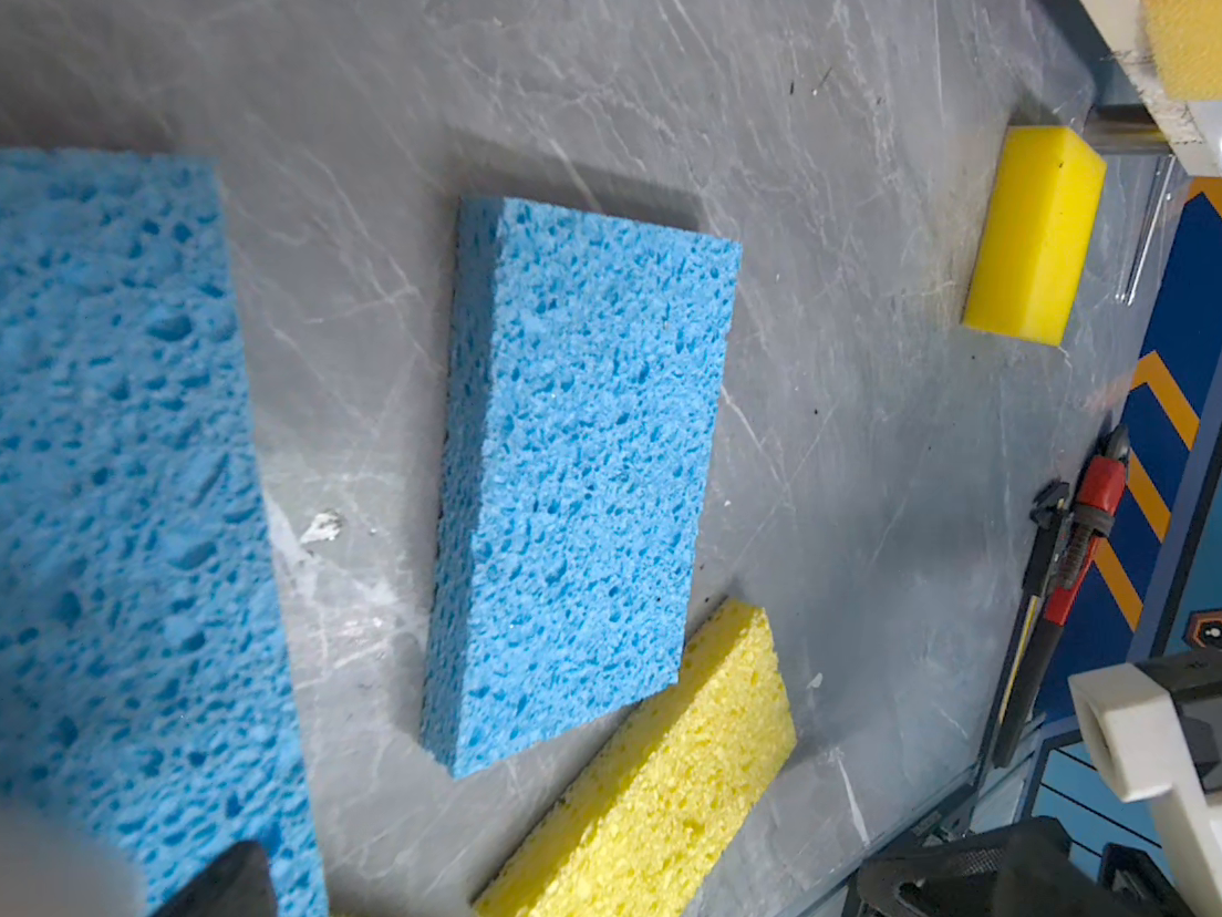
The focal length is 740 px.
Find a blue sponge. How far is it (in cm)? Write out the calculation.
Location: (588, 300)
Opposite edges: (563, 731), (601, 216)
Span in the image = √((601 − 563)² + (731 − 216)²) = 516 px
Actual span ≈ 11.8 cm
Depth = focal length × actual span / span in the image = 740 × 11.8 / 516 = 16.9 cm
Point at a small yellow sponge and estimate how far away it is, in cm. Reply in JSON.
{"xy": [594, 887], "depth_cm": 21.9}
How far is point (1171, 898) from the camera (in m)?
0.249
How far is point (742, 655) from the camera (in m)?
0.248
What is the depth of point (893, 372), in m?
0.312
